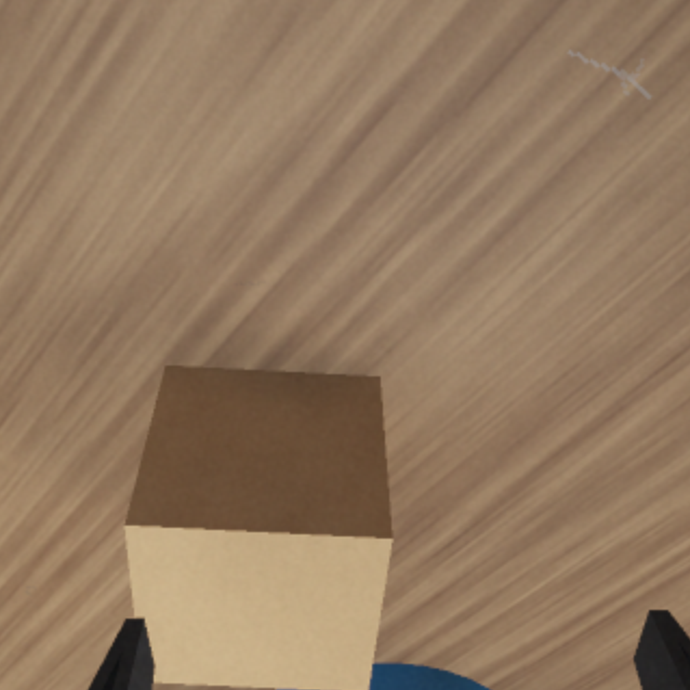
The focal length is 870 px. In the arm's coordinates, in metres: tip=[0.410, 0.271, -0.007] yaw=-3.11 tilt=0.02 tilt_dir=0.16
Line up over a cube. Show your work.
Cube: pixel (262, 528)
Going straight down, the gripper lands at: (375, 365)
Gap right in the image ~ -0.023 m
Gap up in the image ~ -0.002 m
Image right, in the arm's axes = (cos(yaw), sin(yaw)) = (cos(-3.11), sin(-3.11)) = (-1.000, -0.032)
Image up, in the arm's axes = (-sin(yaw), cos(yaw)) = (0.032, -1.000)
Move = gap right * image right + gap up * image up = -0.023 * (-1.000, -0.032) + (-0.002) * (0.032, -1.000) = (0.023, 0.003) m
New position = tip + move = (0.410, 0.271) + (0.023, 0.003) = (0.433, 0.274) m
Length of the move = sqrt(0.023**2 + 0.003**2) = 0.023 m
Lined up before moving (within 0.02 m)? 0.023 >= 0.02, so no
